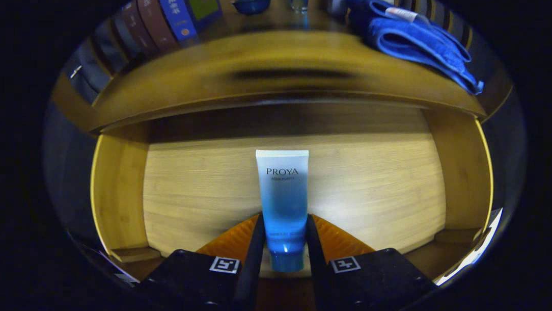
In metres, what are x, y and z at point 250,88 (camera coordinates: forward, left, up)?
(0.107, 0.018, 0.053)

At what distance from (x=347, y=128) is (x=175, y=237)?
1.012 feet

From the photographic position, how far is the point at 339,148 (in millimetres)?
209

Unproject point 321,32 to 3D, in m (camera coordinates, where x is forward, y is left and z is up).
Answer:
(0.135, -0.049, 0.162)

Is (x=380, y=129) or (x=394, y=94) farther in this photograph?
(x=380, y=129)

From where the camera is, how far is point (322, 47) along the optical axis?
120 mm

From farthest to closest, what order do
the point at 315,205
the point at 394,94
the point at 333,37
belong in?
the point at 315,205 > the point at 333,37 > the point at 394,94

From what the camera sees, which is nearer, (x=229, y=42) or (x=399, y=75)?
(x=399, y=75)

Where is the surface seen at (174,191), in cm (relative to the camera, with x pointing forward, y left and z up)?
(20.5, 14.7, -6.1)

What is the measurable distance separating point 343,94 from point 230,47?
0.428 ft

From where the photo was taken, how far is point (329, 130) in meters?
0.218

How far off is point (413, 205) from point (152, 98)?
14.07 inches

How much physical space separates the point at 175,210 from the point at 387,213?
294 millimetres

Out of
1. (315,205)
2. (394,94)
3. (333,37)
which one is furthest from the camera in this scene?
(315,205)

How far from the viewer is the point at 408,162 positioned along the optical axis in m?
0.193

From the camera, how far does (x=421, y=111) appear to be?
0.710 feet

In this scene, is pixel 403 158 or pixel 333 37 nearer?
pixel 333 37

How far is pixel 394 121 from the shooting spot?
0.214 m

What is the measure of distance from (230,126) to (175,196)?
14.3cm

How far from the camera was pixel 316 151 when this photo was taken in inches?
8.26

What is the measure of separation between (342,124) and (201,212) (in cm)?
23.8

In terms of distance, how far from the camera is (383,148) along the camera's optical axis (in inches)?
8.00

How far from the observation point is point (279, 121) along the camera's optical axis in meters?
0.227
